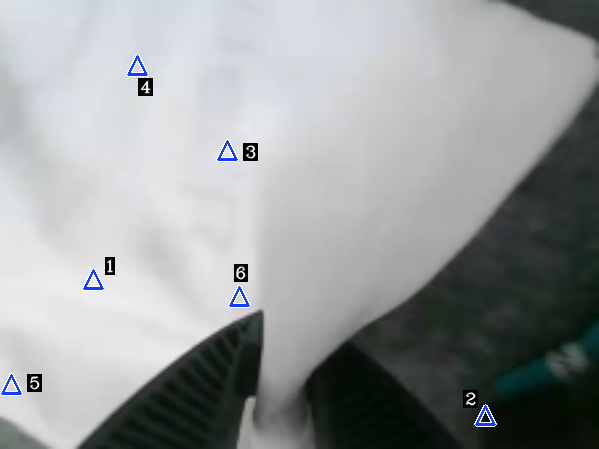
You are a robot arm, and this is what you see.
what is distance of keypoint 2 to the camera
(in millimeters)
Around 162 mm
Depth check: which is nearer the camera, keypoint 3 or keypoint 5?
Keypoint 3
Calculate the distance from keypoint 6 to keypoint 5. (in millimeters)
Around 78 mm
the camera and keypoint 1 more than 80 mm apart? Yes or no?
Yes
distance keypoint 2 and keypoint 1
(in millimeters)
Around 126 mm
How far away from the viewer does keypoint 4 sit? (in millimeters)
Around 134 mm
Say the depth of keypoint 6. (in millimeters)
Around 146 mm
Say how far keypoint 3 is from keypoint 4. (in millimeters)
Around 30 mm
